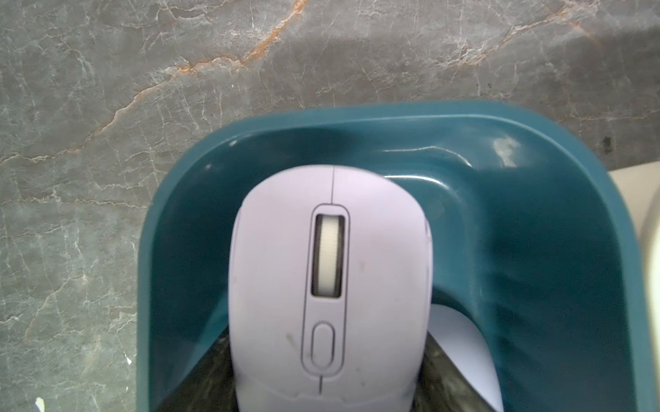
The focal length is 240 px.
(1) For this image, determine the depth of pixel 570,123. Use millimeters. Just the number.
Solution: 137
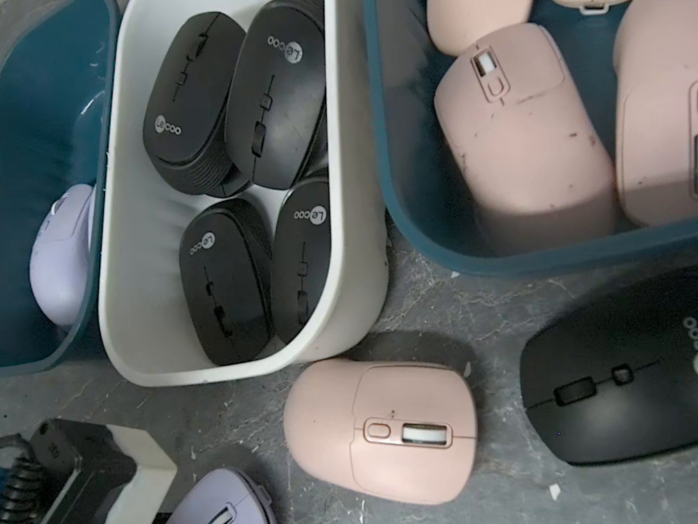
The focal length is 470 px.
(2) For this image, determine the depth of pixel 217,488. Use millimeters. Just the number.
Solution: 264
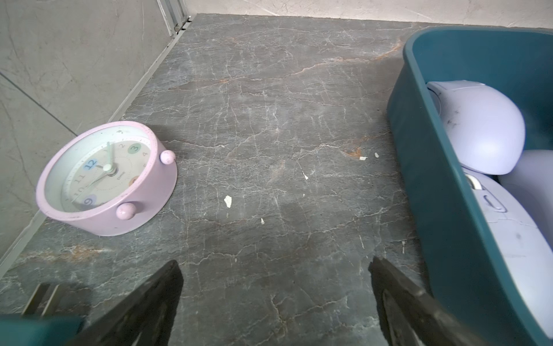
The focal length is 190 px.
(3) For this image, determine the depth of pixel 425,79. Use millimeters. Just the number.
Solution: 202
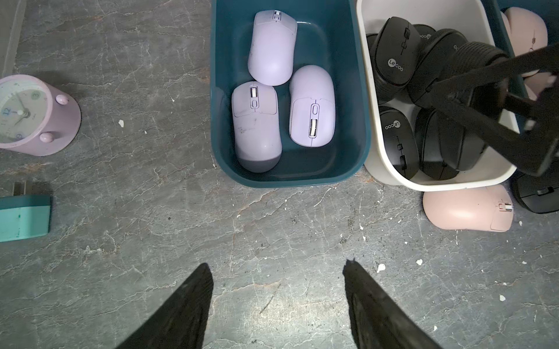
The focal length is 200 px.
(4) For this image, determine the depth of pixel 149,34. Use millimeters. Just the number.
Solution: 282
